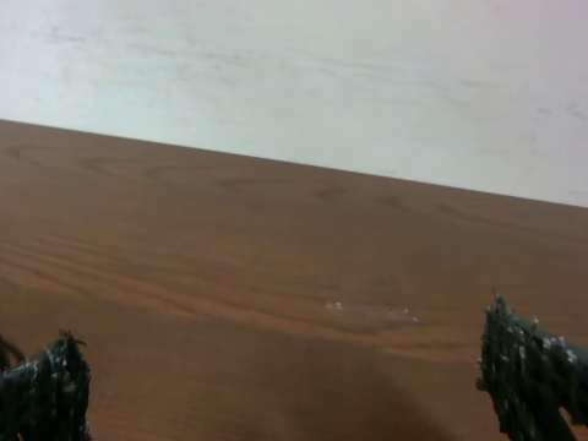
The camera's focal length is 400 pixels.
Seen from the camera, the spot at pixel <265, 221> lies at a depth of 46.8 cm.
The Euclidean distance from the spot at pixel <184, 87> to the spot at pixel <548, 172> measures 54.6 cm.
Relative to the camera, the spot at pixel <363, 304> sits at a depth of 36.7 cm.
